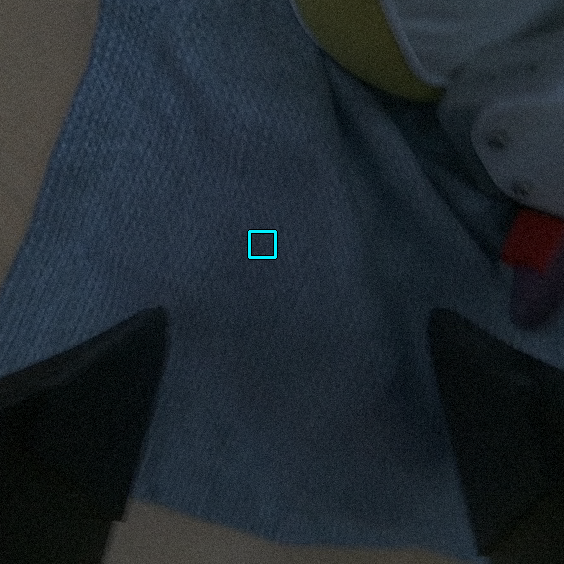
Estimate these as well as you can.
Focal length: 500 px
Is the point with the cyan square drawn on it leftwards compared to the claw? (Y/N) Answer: Y
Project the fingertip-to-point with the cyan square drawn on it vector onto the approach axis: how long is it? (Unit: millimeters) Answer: 23 millimeters
